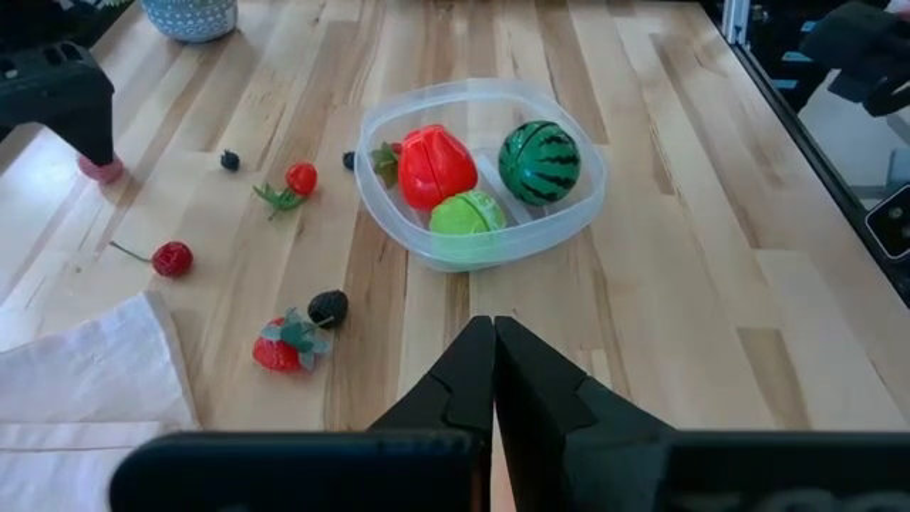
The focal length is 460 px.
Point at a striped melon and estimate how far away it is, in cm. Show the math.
Pixel: (538, 154)
Edge pixels: (510, 133), (567, 191)
Apparent span = √((567 − 510)² + (191 − 133)²) = 81 px
Physical span ≈ 5.9 cm
Distance = focal length × physical span ÷ apparent span = 460 × 5.9 ÷ 81 = 33.5 cm
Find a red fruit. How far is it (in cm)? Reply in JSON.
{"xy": [302, 177], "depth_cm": 36.3}
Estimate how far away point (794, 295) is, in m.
0.333
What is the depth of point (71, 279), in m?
0.318
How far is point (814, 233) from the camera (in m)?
0.371
